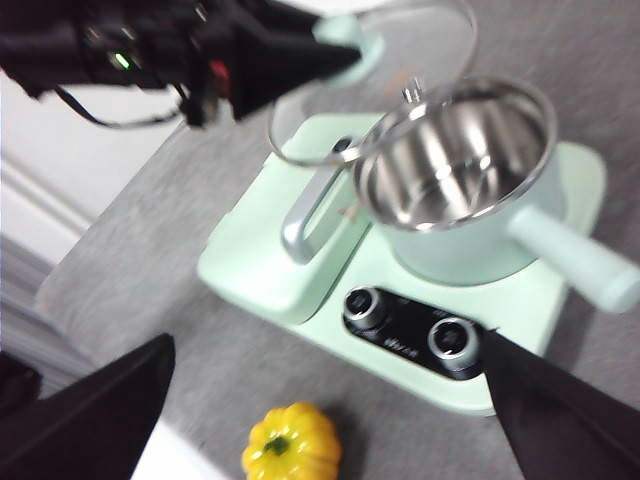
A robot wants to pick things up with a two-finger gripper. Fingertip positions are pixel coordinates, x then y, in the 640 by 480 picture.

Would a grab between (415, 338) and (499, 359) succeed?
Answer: Yes

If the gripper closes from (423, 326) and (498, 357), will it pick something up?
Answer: Yes

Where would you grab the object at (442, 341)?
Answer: [[411, 334], [505, 361]]

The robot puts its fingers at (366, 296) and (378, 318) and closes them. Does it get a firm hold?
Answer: No

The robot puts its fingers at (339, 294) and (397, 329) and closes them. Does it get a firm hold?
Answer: Yes

